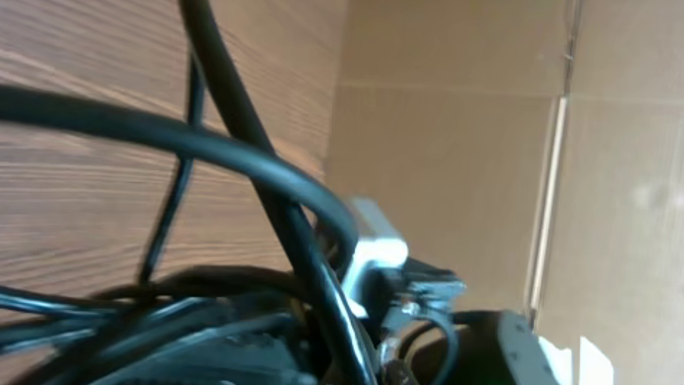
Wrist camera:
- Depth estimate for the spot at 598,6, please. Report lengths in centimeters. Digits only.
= 78.8
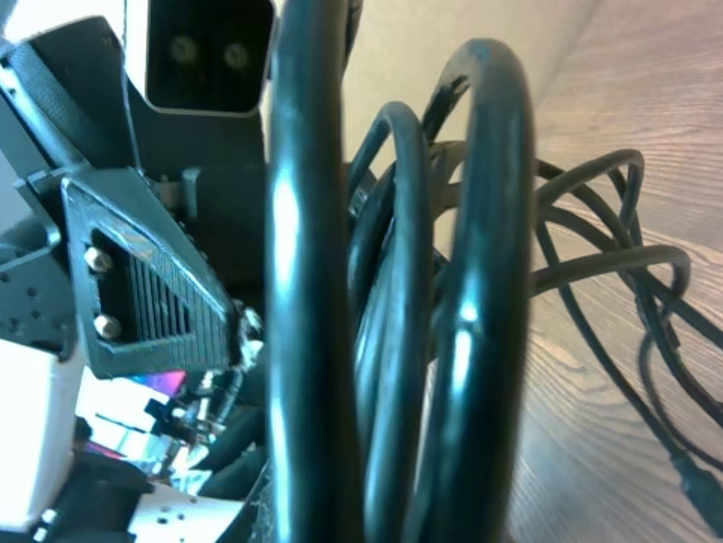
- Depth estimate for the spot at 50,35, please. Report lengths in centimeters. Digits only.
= 19.4
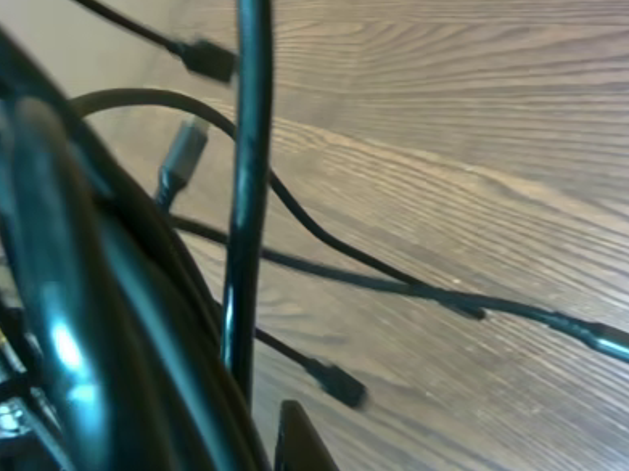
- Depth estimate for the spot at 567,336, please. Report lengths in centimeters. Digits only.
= 32.1
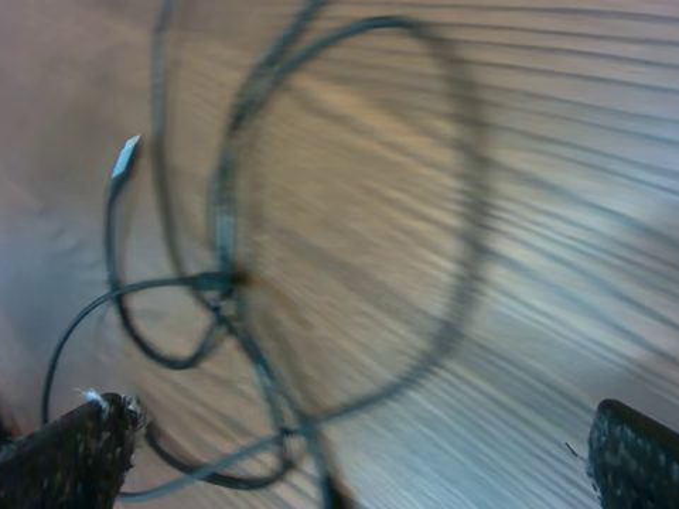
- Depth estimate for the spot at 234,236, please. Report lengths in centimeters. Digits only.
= 25.6
